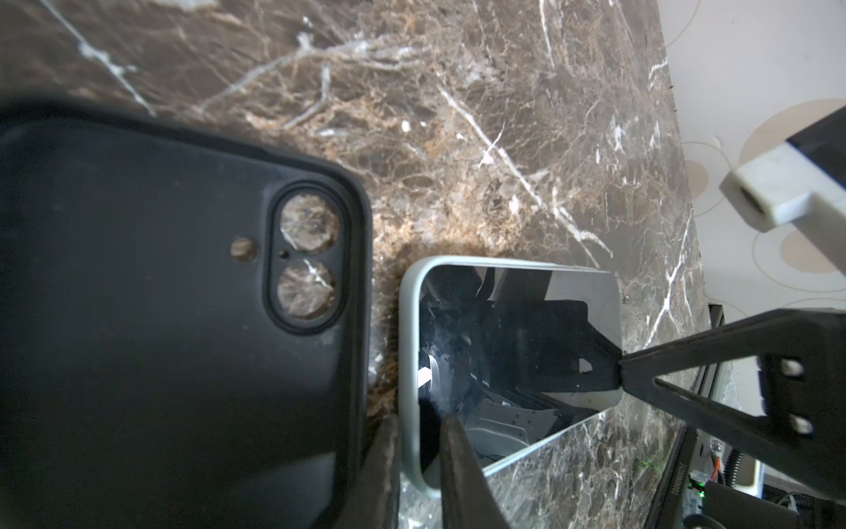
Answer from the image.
[request] How far sideways must you move the gripper to be aligned with the black phone case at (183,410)? (in inches)
[reply] left by 2.0 inches
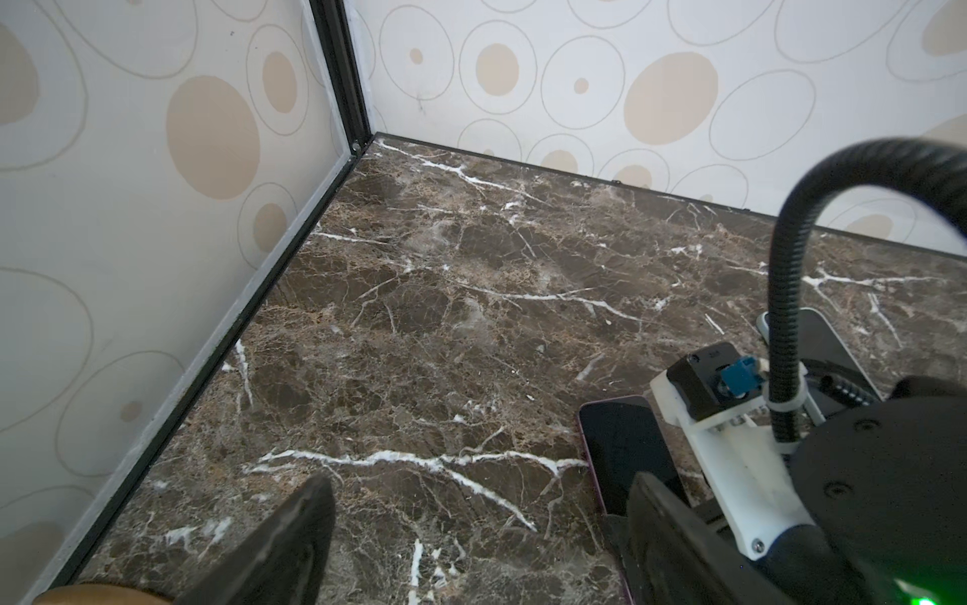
[request] How far sideways must you move the gripper to be aligned with the phone at (821,343)? (in inches)
[reply] right by 14.2 inches
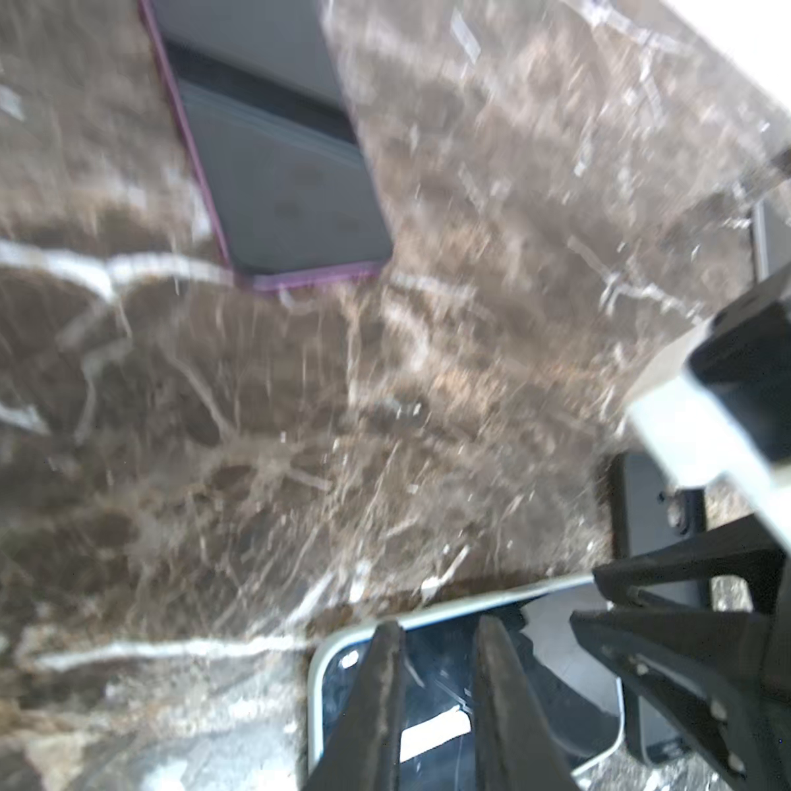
[request] How far sideways must you move the gripper to be aligned with the phone at (242,56)? (in inches)
[reply] left by 3.0 inches
